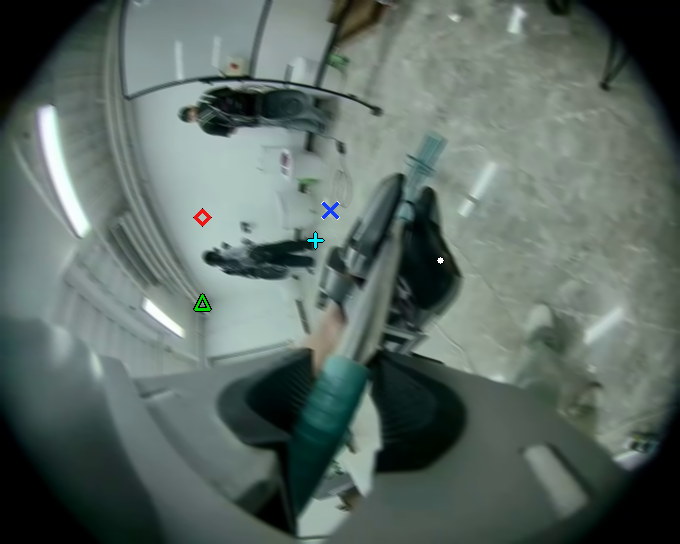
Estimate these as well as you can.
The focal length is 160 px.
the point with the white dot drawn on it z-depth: 0.4 feet
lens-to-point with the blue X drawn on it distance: 5.5 feet
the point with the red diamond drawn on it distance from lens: 6.7 feet
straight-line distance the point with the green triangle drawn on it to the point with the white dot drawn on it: 14.6 feet
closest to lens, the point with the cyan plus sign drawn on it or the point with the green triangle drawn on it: the point with the cyan plus sign drawn on it
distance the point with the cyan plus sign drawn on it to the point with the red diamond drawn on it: 6.3 feet
